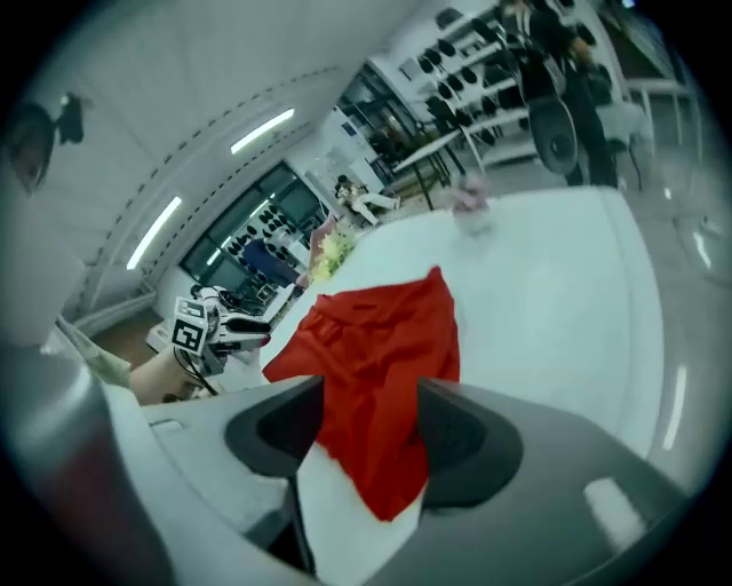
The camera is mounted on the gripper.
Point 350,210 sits 145.7 in from the camera.
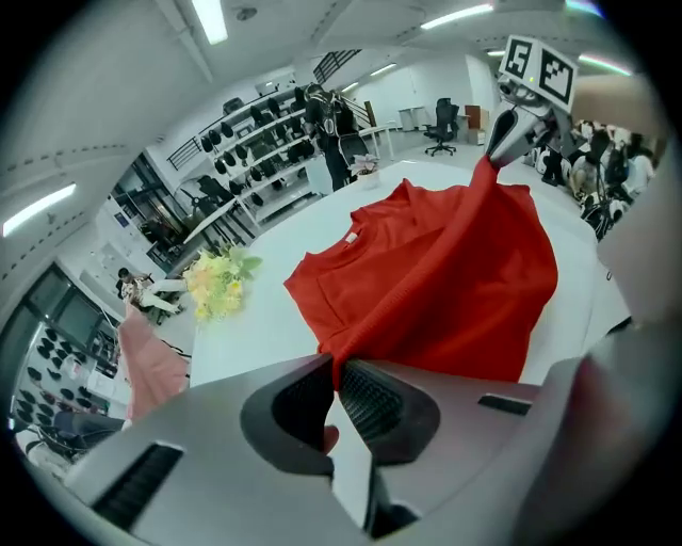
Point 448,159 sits 90.4 in from the camera.
